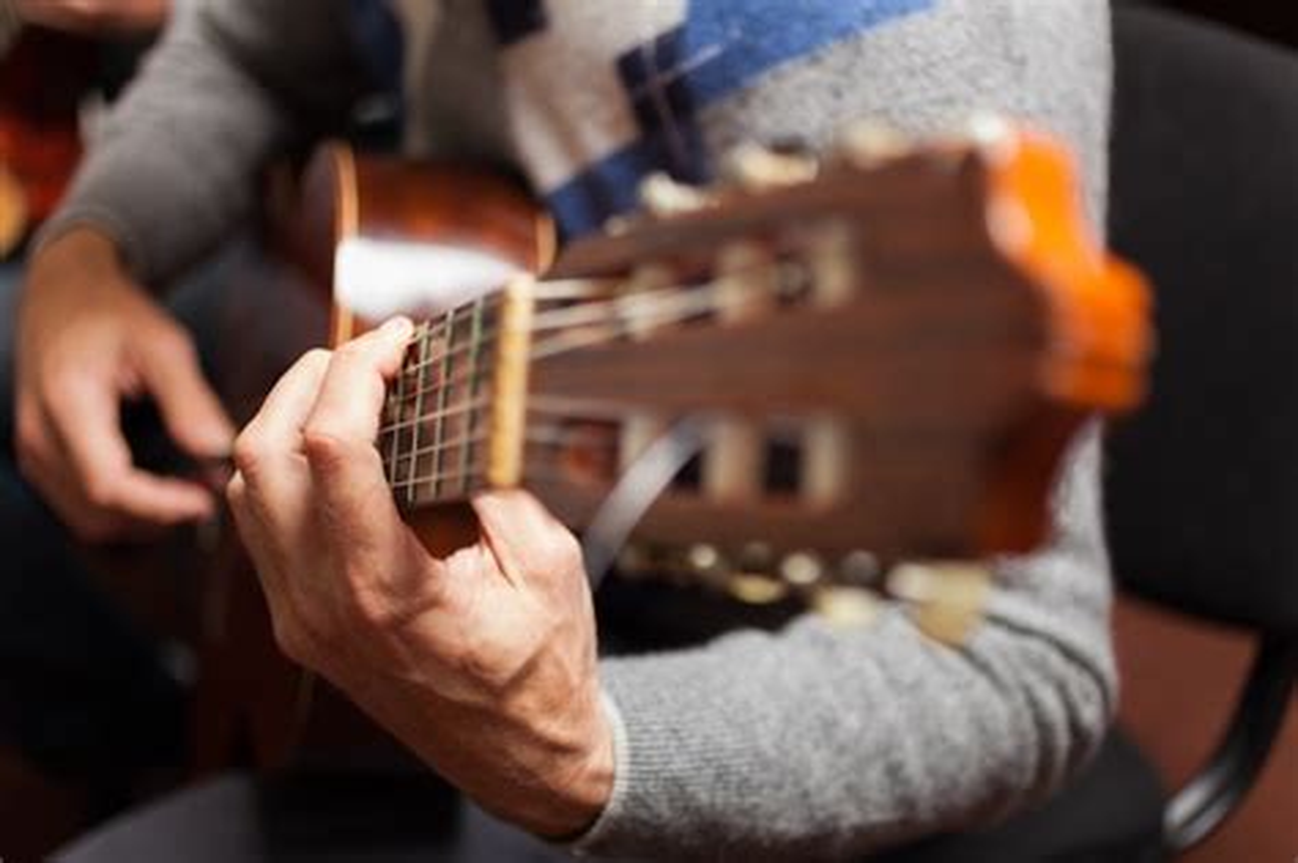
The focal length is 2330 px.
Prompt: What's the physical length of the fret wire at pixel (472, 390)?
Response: 5cm.

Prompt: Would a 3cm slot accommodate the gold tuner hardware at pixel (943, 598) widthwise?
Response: Yes.

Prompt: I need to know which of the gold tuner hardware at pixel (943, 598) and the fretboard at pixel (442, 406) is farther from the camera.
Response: The fretboard.

